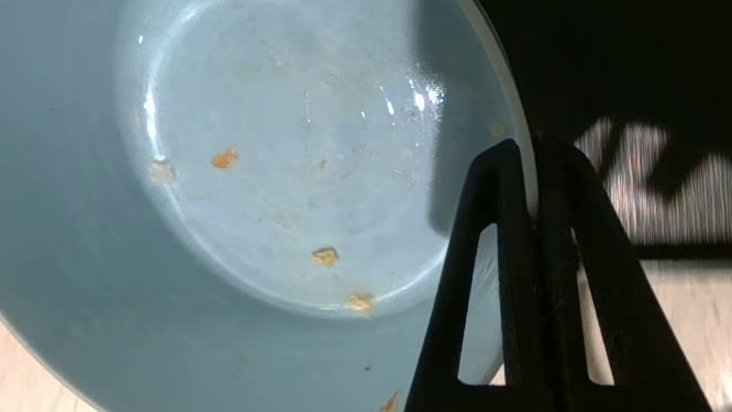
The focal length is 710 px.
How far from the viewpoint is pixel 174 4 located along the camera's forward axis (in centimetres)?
18.4

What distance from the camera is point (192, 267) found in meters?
0.192

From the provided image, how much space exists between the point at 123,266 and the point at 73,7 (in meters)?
0.062

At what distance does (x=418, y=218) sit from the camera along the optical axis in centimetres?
18.1

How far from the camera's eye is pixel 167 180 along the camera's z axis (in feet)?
0.624

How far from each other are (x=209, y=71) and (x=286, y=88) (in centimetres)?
2.0

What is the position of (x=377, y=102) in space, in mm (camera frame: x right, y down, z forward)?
(4, -26, 179)

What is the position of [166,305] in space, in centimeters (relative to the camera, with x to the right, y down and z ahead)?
(-4.8, 2.5, 18.7)

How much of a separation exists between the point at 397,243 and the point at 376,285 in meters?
0.012

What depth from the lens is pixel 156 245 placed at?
189 millimetres

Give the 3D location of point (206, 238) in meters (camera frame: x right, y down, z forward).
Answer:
(-0.040, 0.008, 0.193)

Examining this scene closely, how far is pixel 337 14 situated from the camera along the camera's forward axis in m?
0.174

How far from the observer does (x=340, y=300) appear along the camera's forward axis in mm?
192

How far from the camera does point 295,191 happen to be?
192 mm

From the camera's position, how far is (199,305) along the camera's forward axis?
0.623 feet
